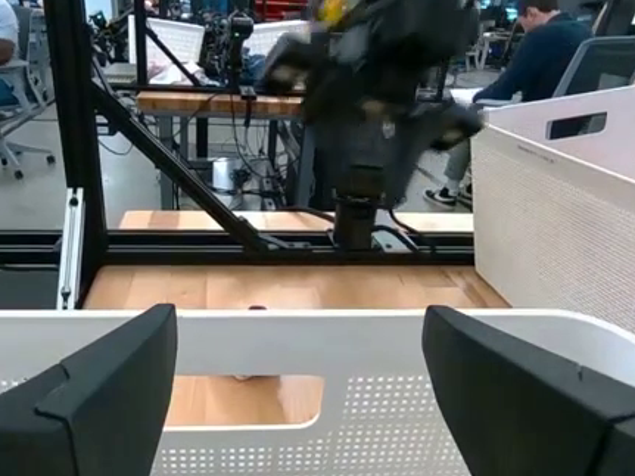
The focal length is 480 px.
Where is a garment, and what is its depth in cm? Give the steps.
Pixel: (550, 44)
Edges: (517, 52), (557, 84)
Size in the image = sqrt((557 - 517)^2 + (84 - 52)^2) = 51 px
Physical size ≈ 27.5 cm
Distance = focal length * physical size / size in the image = 480 * 27.5 / 51 = 258.8 cm
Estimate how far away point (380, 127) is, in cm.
37.7
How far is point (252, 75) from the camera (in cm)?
199.7
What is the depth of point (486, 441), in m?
0.082
